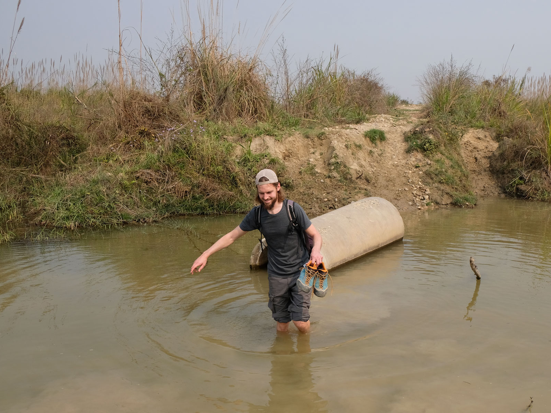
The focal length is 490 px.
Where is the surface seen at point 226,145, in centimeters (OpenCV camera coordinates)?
(-108, -135, 1081)

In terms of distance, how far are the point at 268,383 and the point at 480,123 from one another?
39.6 ft

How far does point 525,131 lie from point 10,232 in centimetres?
1185

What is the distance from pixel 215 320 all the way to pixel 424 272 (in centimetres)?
292

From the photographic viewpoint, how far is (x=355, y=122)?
13.0 meters

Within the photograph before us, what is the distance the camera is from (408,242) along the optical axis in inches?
315

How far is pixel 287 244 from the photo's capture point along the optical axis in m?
4.28

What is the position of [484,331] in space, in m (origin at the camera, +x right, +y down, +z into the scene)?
(1.91, 1.14, 4.50)

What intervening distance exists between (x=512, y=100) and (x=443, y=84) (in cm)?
228

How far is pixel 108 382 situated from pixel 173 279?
247cm

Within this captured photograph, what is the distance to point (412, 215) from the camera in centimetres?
1015

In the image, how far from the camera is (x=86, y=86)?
13863 mm

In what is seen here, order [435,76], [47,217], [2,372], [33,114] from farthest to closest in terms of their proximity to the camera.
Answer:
1. [435,76]
2. [33,114]
3. [47,217]
4. [2,372]

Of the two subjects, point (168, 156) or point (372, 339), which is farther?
point (168, 156)

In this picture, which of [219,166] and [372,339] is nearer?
[372,339]

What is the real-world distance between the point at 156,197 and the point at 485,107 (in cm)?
981

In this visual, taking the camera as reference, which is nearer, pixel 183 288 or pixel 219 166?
pixel 183 288

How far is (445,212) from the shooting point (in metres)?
10.3

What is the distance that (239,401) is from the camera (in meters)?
3.49

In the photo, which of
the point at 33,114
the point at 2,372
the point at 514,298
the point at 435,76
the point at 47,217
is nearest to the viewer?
the point at 2,372

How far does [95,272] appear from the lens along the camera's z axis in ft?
21.0

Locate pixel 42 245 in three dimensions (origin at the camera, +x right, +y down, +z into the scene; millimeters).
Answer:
(-3665, 615, 7745)

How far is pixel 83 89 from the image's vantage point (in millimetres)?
13738
